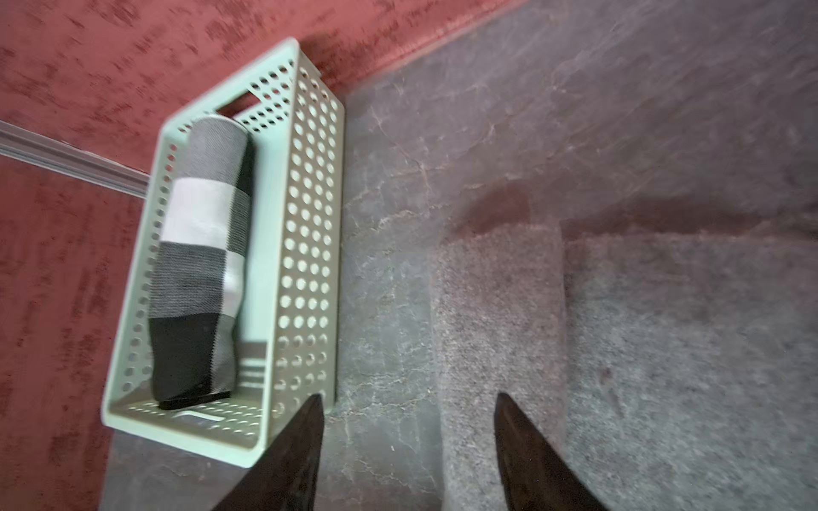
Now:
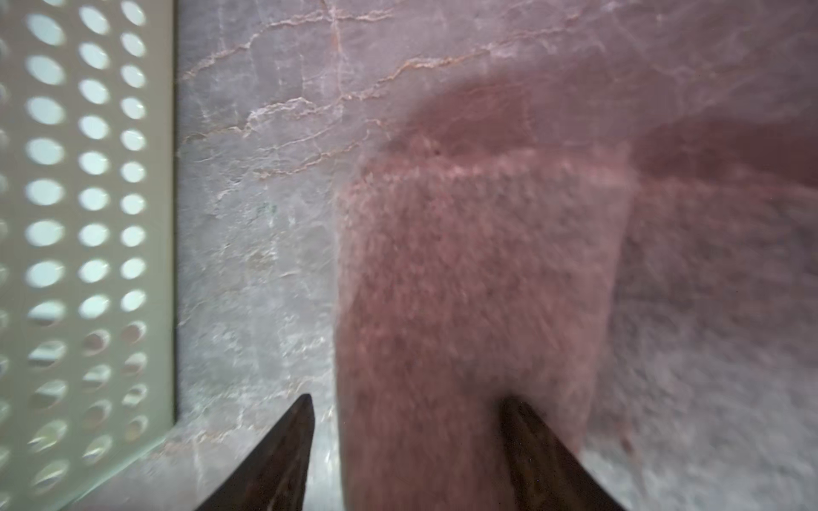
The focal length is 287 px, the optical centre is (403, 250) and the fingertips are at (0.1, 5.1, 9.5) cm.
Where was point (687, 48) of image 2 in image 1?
[617, 164]
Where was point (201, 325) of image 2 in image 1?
[351, 340]
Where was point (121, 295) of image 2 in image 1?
[320, 319]
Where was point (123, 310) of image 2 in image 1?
[319, 327]
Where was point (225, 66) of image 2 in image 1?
[367, 198]
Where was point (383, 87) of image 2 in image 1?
[450, 200]
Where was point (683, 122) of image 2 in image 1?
[622, 201]
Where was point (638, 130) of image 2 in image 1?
[597, 208]
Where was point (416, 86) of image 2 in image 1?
[468, 198]
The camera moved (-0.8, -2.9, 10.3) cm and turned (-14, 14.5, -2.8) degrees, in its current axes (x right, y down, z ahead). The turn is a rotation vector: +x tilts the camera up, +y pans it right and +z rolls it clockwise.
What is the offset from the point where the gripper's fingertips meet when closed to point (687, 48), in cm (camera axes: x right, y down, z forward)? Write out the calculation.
Match in image 1: (617, 164)
Lens distortion: small
With the camera's turn undone = (617, 164) rotated by (14, -14.5, 2.8) degrees = (539, 108)
Parallax in x = 539 − 687 = -148 px
Pixels from centre = 539 − 403 = 136 px
Depth = (focal length × move right − pixels from centre × move ahead) ÷ parallax = (287 × (-0.8) − 136 × 10.3) ÷ (-148) = (-229.6 − 1400.8) ÷ (-148) = -1630.4 ÷ (-148) = 11.0 cm
Right of the camera ≈ 10.9 cm
Down from the camera ≈ -7.3 cm
From the fingertips = (right, down, depth) − fingertips = (10.9, -7.3, 11.0) − (0.1, 5.1, 9.5) = (10.8, -12.4, 1.5) cm
Between the fingers? no
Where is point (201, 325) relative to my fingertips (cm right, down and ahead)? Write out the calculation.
Match in image 1: (351, 340)
Lens distortion: small
With the camera's turn undone = (351, 340) rotated by (14, -14.5, 2.8) degrees = (272, 266)
Parallax in x = 272 − 201 = 71 px
Pixels from centre = 272 − 403 = -131 px
Depth = (focal length × move right − pixels from centre × move ahead) ÷ parallax = (287 × (-0.8) − (-131) × 10.3) ÷ 71 = (-229.6 − (-1349.3)) ÷ 71 = 1119.7 ÷ 71 = 15.8 cm
Right of the camera ≈ -11.2 cm
Down from the camera ≈ 3.9 cm
From the fingertips = (right, down, depth) − fingertips = (-11.2, 3.9, 15.8) − (0.1, 5.1, 9.5) = (-11.3, -1.2, 6.3) cm
Between the fingers? no
